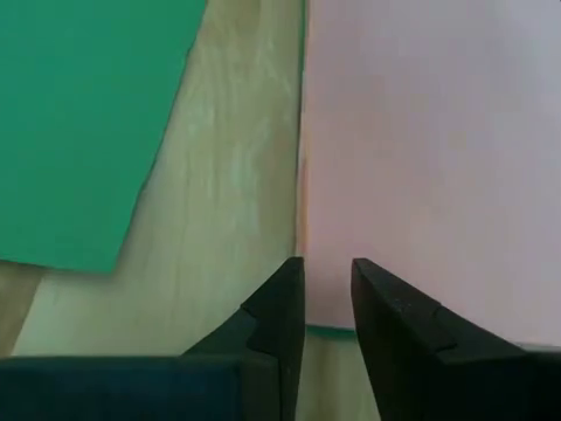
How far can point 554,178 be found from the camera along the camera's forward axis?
174 millimetres

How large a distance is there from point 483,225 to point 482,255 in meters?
0.01

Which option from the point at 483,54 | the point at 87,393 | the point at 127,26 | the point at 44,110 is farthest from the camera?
the point at 483,54

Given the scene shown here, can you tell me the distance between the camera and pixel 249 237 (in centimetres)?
12.7

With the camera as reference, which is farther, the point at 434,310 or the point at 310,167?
the point at 310,167

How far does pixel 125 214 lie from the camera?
0.381 ft

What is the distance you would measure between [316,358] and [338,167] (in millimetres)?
71

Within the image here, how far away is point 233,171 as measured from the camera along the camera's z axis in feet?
0.45

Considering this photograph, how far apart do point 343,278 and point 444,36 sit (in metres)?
0.15

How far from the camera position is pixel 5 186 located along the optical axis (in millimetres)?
113

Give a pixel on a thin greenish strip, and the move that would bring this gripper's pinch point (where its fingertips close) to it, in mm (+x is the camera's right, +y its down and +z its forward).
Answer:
(326,333), offset (0, 20, 12)

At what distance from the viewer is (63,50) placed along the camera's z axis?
0.14 metres

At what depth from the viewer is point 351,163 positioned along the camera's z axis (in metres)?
0.15

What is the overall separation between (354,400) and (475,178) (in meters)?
0.11

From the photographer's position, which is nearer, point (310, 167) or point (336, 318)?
point (336, 318)

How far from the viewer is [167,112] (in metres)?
0.14

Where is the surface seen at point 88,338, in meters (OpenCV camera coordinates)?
(-0.051, 0.034, 0.103)

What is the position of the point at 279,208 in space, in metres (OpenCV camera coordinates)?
(0.000, -0.001, 0.135)
